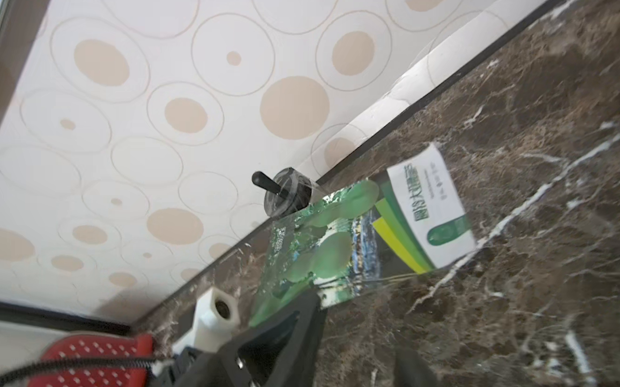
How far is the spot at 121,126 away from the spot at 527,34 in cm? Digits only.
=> 53.2
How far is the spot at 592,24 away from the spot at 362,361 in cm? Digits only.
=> 39.5
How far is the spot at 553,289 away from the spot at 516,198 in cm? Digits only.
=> 8.1
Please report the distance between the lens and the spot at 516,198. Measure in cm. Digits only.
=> 29.6
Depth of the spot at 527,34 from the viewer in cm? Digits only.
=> 35.7
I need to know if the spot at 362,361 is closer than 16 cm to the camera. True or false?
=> False
